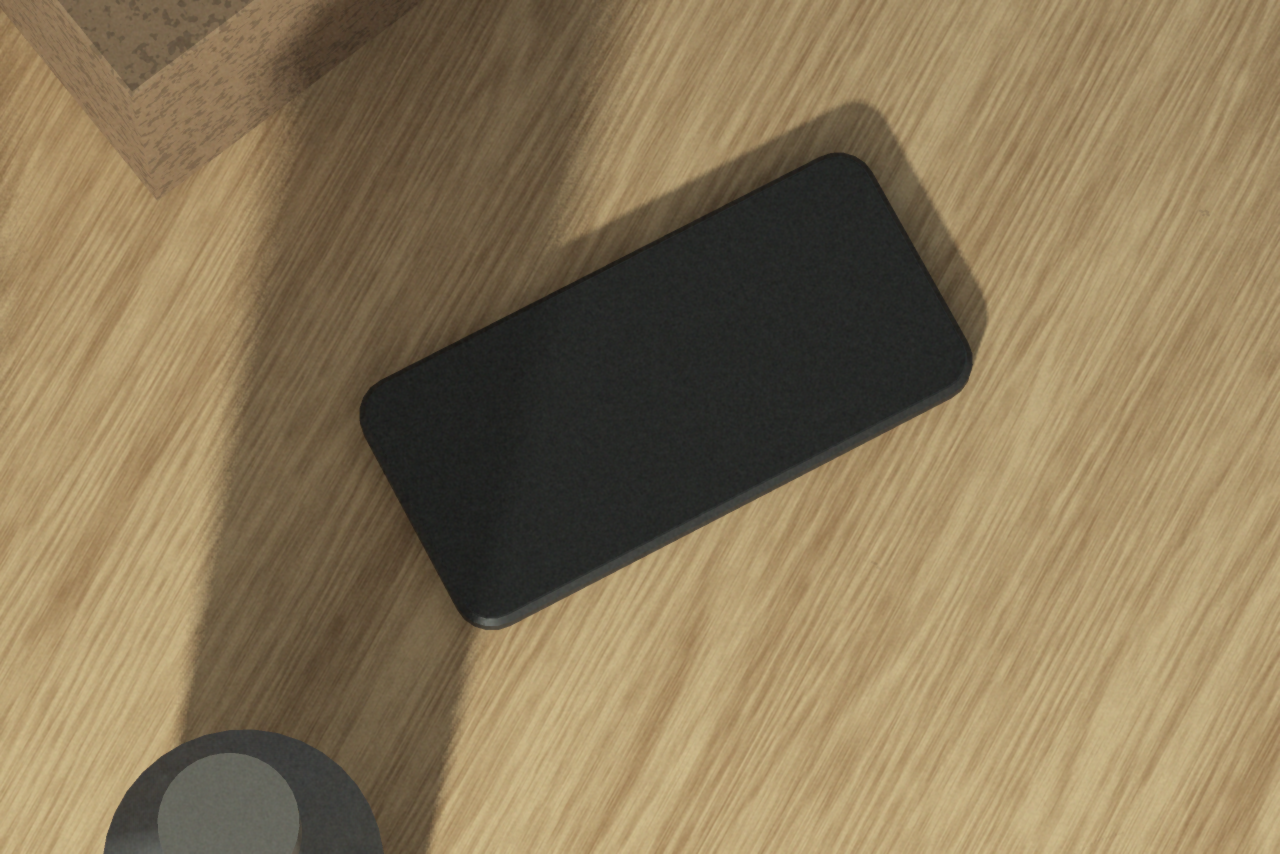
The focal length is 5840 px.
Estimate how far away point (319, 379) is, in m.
1.451
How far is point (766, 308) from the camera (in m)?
1.449
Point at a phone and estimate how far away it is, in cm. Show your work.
Location: (665, 390)
Endpoints: (410, 521), (920, 258)
Span in the image = sqrt((920 - 410)^2 + (521 - 258)^2) = 574 px
Physical span ≈ 14.3 cm
Depth = focal length * physical span / span in the image = 5840 * 14.3 / 574 = 145.5 cm
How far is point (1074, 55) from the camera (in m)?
1.474
